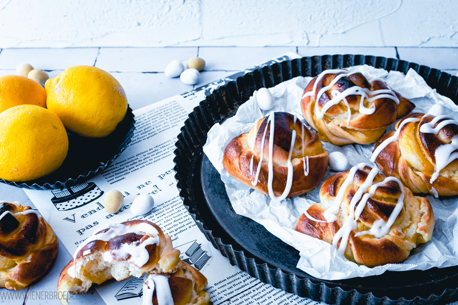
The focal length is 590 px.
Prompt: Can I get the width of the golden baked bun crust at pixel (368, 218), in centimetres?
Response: 9.7 cm.

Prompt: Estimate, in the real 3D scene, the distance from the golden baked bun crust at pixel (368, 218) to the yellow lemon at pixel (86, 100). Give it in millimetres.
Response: 267 mm.

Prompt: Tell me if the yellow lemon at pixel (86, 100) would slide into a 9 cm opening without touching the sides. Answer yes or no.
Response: Yes.

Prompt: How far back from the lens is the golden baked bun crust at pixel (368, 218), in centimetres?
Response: 46.0 cm.

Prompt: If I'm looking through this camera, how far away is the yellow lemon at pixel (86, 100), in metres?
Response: 0.536 m.

